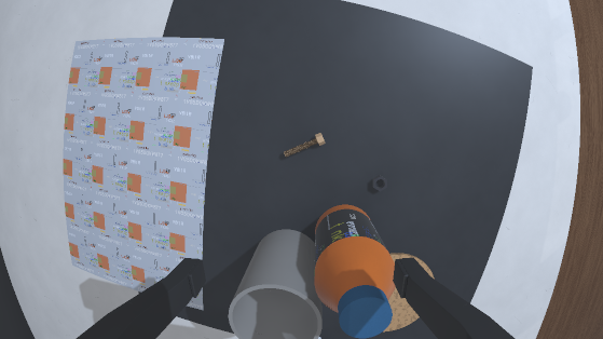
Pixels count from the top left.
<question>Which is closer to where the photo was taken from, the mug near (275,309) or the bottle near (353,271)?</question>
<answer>That's the bottle.</answer>
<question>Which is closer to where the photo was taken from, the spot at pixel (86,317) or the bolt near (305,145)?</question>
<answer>That's the bolt near (305,145).</answer>
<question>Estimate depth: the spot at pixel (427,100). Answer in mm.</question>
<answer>I'd say 259 mm.</answer>
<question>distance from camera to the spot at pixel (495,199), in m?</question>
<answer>About 0.270 m.</answer>
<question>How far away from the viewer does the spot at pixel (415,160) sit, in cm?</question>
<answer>About 26.8 cm.</answer>
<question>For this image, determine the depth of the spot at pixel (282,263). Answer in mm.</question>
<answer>210 mm.</answer>
